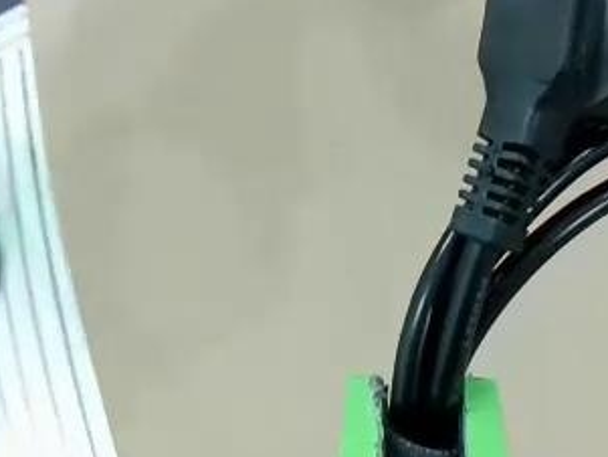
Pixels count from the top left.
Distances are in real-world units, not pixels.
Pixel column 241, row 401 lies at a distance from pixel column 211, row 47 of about ten inches.
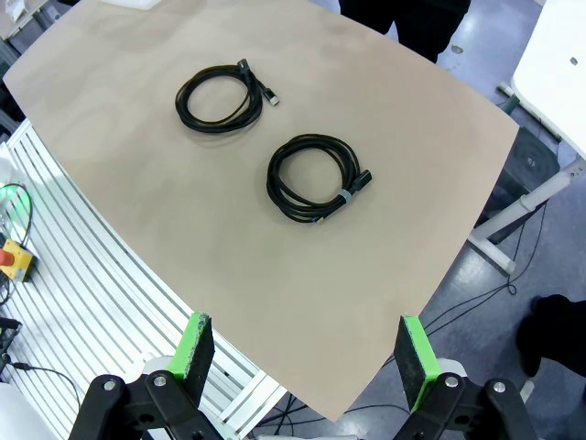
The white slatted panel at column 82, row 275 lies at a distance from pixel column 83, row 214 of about six inches.
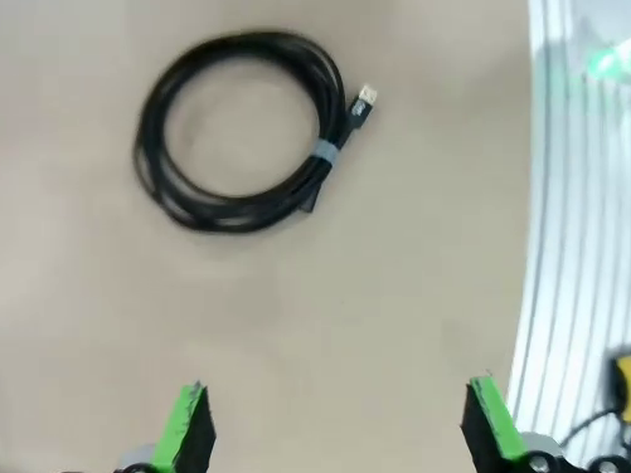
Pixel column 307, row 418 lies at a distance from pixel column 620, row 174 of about twenty inches.
